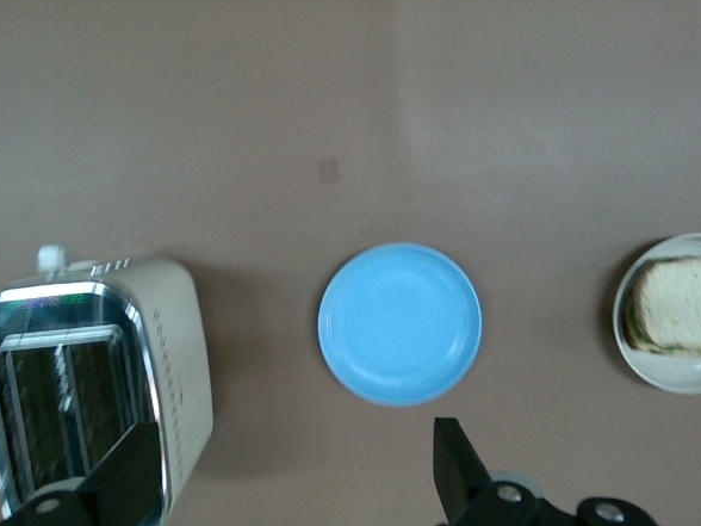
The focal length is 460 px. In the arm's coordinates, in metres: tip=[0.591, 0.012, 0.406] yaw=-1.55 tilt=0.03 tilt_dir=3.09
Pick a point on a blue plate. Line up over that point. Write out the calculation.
Blue plate: at (401, 313)
Where the gripper would land: (322, 268)
Gap right in the image ≈ 0.097 m
Gap up in the image ≈ -0.056 m
Image right, in the arm's axes = (cos(yaw), sin(yaw)) = (cos(-1.55), sin(-1.55)) = (0.021, -1.000)
Image up, in the arm's axes = (-sin(yaw), cos(yaw)) = (1.000, 0.021)
Move = gap right * image right + gap up * image up = 0.097 * (0.021, -1.000) + (-0.056) * (1.000, 0.021) = (-0.054, -0.098) m
New position = tip + move = (0.591, 0.012) + (-0.054, -0.098) = (0.537, -0.086) m
Length of the move = sqrt((-0.054)^2 + (-0.098)^2) = 0.112 m
Lined up before the move (within 0.02 m)? 0.112 >= 0.02, so no
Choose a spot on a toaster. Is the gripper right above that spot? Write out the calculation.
Toaster: at (91, 348)
Where the gripper would land: (322, 268)
Gap right in the image ≈ -0.204 m
Gap up in the image ≈ -0.045 m
Image right, in the arm's axes = (cos(yaw), sin(yaw)) = (cos(-1.55), sin(-1.55)) = (0.021, -1.000)
Image up, in the arm's axes = (-sin(yaw), cos(yaw)) = (1.000, 0.021)
Move = gap right * image right + gap up * image up = -0.204 * (0.021, -1.000) + (-0.045) * (1.000, 0.021) = (-0.049, 0.203) m
New position = tip + move = (0.591, 0.012) + (-0.049, 0.203) = (0.542, 0.215) m
Length of the move = sqrt((-0.049)^2 + 0.203^2) = 0.209 m
Lined up (within 0.02 m)? 0.209 >= 0.02, so no
